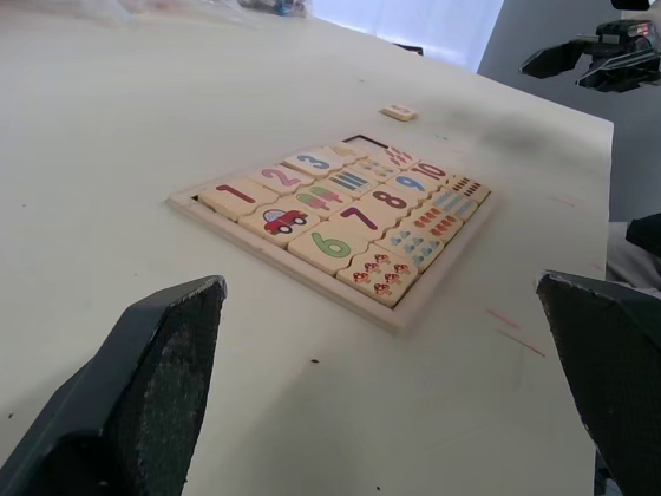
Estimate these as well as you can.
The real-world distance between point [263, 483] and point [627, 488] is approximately 3.3 inches.
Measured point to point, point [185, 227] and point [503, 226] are 7.8 inches apart.
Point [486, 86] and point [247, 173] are 22.9 inches apart.
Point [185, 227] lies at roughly 8.2 inches from the camera.
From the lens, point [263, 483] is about 4.8 inches away.
